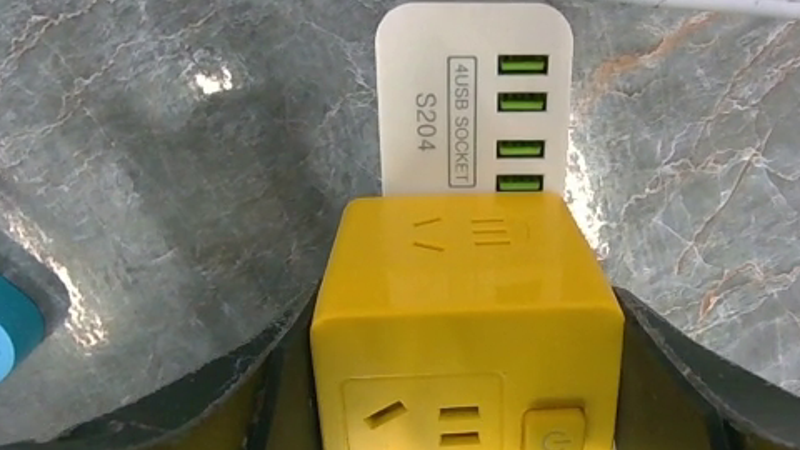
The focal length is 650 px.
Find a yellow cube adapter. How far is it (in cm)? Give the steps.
Pixel: (470, 322)
Edges: (316, 375), (619, 363)
Size in the image = √((619 - 316)² + (375 - 363)²) = 303 px
True size ≈ 5.6 cm
Depth = focal length · true size / size in the image = 650 · 5.6 / 303 = 12.0 cm
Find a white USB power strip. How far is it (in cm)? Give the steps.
Pixel: (474, 75)
Edges: (379, 97), (569, 97)
Size in the image = 569 - 379 = 190 px
True size ≈ 4.6 cm
Depth = focal length · true size / size in the image = 650 · 4.6 / 190 = 15.7 cm
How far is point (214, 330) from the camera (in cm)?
22.0
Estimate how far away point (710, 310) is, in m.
0.225
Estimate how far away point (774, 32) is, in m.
0.191
